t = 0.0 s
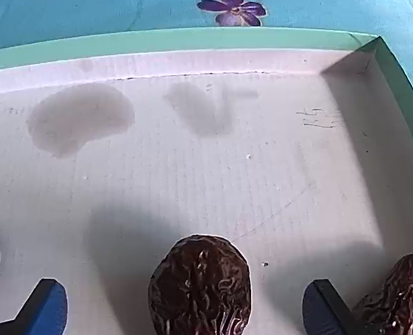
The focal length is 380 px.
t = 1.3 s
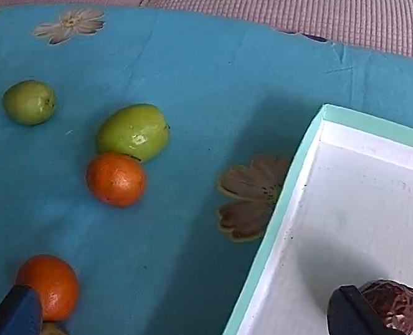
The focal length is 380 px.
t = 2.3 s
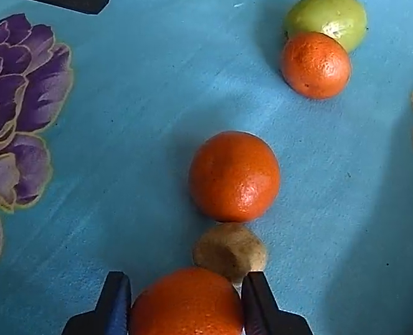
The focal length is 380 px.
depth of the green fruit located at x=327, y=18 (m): 0.186
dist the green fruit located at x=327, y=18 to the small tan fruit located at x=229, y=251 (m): 0.135
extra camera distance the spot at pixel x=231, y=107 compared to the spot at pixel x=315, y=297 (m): 0.047
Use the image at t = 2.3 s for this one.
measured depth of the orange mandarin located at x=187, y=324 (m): 0.105
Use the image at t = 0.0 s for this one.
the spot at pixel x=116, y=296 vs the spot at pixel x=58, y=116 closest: spot at pixel x=116, y=296
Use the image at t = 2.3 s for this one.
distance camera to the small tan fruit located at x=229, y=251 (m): 0.129
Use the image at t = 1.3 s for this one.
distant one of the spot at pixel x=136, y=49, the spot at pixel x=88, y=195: spot at pixel x=136, y=49
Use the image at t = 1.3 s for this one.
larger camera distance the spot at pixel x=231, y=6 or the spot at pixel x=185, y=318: spot at pixel x=231, y=6
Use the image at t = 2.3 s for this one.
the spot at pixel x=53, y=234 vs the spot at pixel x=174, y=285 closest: spot at pixel x=174, y=285
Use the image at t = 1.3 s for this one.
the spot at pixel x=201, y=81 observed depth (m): 0.308
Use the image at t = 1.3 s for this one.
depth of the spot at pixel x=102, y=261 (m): 0.202
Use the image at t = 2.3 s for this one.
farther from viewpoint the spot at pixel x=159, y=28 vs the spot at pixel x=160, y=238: spot at pixel x=159, y=28
